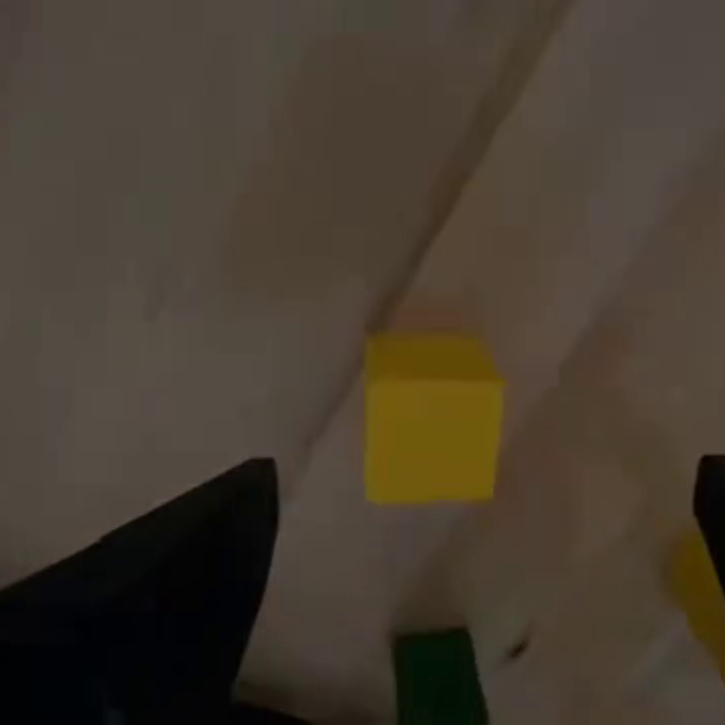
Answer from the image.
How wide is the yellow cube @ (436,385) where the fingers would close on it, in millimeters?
Around 28 millimeters, I'd say.

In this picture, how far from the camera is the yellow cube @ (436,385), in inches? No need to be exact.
I'd estimate 5 inches.

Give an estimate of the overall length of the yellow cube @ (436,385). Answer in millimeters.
Maybe 40 millimeters.

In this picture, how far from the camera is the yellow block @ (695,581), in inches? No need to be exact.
I'd say 8 inches.

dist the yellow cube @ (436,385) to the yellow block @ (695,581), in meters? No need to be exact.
Straight line: 0.11 meters.

